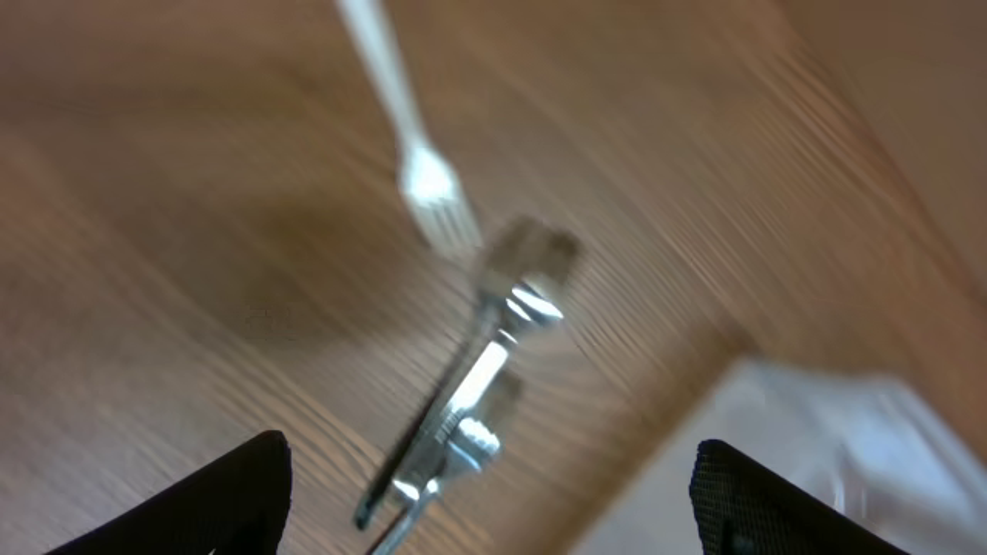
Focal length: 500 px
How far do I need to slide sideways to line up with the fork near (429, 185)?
Probably 3.6 cm to the left.
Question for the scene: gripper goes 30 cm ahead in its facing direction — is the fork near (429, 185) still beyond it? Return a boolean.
false
